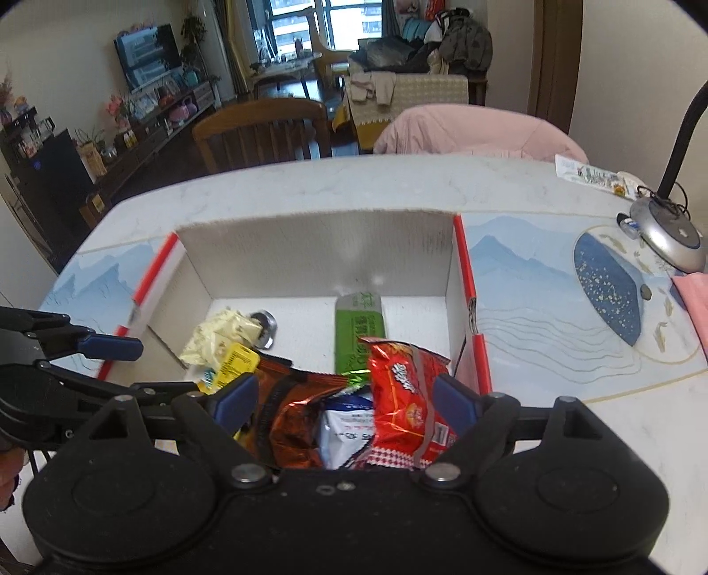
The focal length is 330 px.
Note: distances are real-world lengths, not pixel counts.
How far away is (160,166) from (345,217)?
3207 millimetres

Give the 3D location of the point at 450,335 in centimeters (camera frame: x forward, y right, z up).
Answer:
(30.4, 9.8, -3.3)

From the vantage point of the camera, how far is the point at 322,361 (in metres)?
0.309

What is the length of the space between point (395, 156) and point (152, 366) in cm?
50.7

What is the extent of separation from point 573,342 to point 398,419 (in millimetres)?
227

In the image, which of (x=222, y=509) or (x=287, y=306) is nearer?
(x=222, y=509)

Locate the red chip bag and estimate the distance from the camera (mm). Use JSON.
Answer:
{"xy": [406, 394], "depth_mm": 199}

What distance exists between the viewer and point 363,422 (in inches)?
8.99

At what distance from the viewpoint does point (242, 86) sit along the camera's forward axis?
3871 mm

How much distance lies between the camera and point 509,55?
1.355m

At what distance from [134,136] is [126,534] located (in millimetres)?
3445

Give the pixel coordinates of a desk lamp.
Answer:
(667,226)

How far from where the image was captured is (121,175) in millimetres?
2162

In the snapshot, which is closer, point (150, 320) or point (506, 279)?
point (150, 320)

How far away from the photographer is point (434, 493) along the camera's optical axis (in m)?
0.051

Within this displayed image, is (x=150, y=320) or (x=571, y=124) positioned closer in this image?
(x=150, y=320)

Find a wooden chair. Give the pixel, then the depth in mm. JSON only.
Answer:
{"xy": [265, 133], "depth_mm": 971}

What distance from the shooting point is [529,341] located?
293 mm

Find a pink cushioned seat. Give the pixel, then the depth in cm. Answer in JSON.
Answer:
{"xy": [473, 133], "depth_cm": 61.8}

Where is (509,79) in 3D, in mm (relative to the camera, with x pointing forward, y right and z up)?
(1480, 973, 1336)

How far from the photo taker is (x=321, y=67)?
11.329ft
